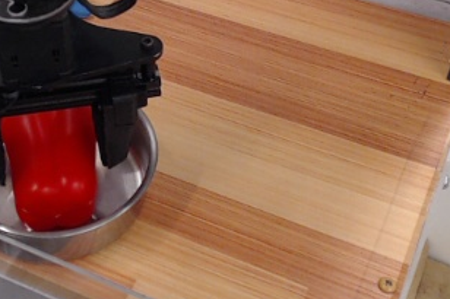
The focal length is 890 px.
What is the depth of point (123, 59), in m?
0.36
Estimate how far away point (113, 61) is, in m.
0.36
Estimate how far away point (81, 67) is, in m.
0.36
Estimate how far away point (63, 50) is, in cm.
34.2
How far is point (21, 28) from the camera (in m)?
0.33
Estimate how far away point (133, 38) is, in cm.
36.7
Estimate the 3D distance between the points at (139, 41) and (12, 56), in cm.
5.6
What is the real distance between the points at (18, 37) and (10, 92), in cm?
4.7
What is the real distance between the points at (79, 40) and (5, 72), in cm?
3.7
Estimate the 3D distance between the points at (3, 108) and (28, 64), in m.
0.04
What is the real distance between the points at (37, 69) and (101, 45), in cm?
3.2
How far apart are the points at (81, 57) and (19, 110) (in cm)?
3.7
